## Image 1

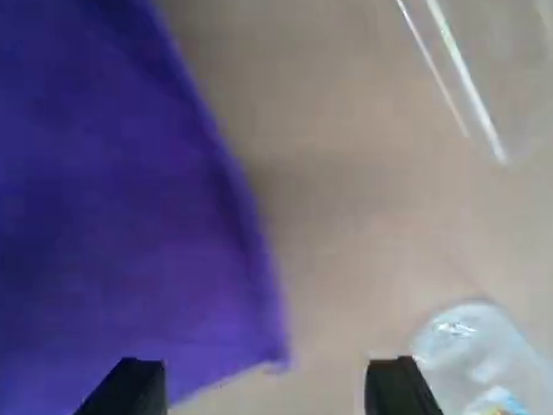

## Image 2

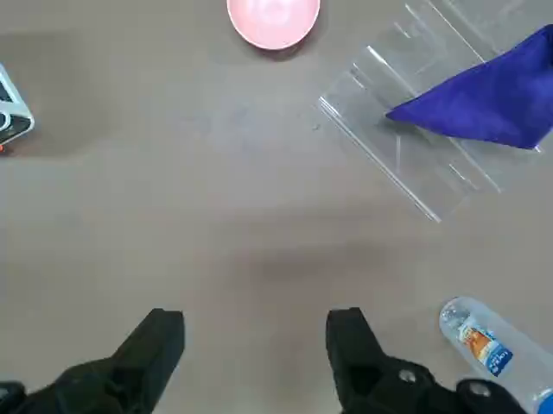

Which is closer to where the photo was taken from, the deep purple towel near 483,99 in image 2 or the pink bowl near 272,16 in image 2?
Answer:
The deep purple towel.
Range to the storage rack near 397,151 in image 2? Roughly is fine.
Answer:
56 cm.
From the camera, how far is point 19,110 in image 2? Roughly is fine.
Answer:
53 cm.
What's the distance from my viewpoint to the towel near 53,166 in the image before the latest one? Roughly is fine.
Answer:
20 cm.
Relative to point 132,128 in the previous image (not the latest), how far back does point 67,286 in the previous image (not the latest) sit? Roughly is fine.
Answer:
4 cm.
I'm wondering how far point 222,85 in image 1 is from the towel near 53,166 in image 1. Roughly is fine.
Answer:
8 cm.
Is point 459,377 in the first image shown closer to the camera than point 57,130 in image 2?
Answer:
Yep.
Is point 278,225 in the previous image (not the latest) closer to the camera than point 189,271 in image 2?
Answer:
Yep.
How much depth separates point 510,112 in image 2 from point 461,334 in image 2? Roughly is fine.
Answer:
12 cm.
